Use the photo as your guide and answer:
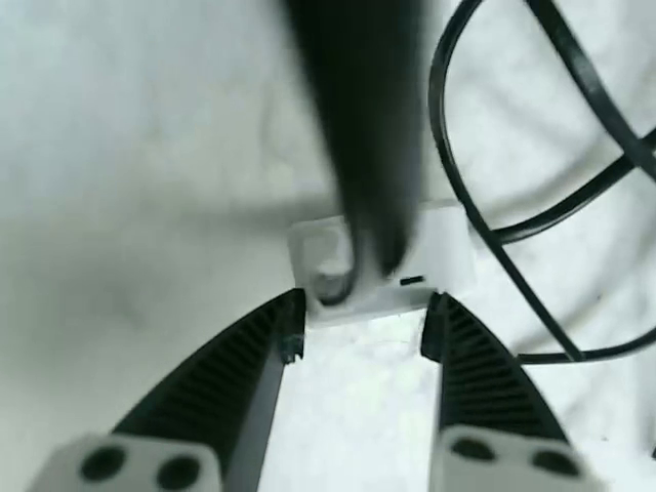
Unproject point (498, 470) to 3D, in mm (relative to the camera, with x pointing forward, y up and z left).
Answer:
(71, -35, -27)

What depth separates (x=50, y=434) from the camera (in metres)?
0.15

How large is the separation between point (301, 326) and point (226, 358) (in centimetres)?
2.6

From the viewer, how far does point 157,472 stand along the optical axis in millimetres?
70

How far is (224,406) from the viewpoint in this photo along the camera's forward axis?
0.293 feet

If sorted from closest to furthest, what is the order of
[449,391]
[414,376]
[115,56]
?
[449,391] → [115,56] → [414,376]

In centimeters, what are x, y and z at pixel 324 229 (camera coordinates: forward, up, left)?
(14.0, 0.3, -0.1)

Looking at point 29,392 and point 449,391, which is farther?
point 29,392

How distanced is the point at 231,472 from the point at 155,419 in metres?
0.02

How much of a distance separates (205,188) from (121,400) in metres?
0.07

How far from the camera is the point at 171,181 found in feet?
0.46

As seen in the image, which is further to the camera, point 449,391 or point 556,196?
point 556,196

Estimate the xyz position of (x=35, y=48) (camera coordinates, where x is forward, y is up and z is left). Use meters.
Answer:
(0.132, 0.054, 0.081)

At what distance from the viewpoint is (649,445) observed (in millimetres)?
161

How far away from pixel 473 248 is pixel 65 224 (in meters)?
0.12

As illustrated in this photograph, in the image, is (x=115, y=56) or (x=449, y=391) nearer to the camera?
(x=449, y=391)

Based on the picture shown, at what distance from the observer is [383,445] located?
158 millimetres

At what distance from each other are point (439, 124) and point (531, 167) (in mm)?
31

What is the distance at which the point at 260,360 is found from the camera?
0.10 m

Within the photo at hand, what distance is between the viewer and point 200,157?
13.8 cm

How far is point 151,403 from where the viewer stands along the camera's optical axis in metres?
0.09

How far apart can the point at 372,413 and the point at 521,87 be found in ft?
0.37

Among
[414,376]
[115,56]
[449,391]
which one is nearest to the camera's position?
[449,391]
